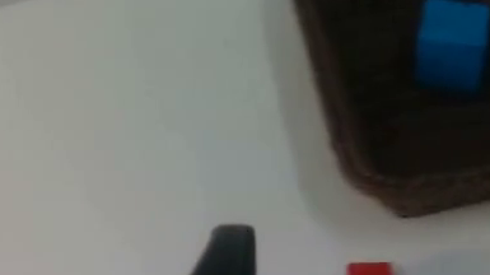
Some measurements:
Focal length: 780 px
By true physical size, the smaller of the small blue block @ (453, 35) and the basket @ (428, 150) is the small blue block.
For it to be horizontally centred in the picture, the basket @ (428, 150) would have to travel to the left.
The small blue block @ (453, 35) is the target; the vertical direction the basket @ (428, 150) needs to travel in the image is up.
